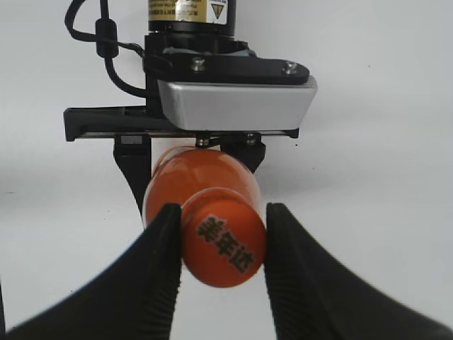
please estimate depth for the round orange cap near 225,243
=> around 4.3 inches
